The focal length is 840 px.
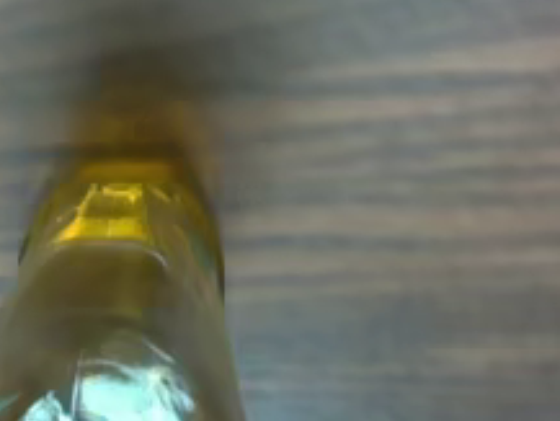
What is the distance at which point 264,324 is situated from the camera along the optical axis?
199 millimetres

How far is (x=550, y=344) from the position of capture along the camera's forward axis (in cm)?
20.7

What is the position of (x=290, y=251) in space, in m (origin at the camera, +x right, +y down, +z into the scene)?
(0.002, 0.009, 0.196)

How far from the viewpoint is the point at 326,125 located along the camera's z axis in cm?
19.0

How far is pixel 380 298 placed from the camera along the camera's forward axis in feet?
0.657

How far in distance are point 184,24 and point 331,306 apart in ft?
0.237

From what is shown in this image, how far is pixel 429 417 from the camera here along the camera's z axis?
8.21 inches

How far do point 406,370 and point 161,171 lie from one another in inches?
2.91

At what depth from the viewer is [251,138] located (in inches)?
7.42

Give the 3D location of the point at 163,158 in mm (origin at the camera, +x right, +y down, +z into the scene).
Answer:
(-26, -12, 187)

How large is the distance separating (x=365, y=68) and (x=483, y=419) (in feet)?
0.287

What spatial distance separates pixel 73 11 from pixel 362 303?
9.3cm

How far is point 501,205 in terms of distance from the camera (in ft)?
0.650

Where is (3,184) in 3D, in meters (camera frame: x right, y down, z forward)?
(-0.063, -0.006, 0.184)

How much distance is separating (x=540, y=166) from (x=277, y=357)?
0.071 metres

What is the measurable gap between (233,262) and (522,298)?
2.56 inches

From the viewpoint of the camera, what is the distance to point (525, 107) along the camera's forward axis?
0.193 metres

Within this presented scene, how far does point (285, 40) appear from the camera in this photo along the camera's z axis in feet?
0.605
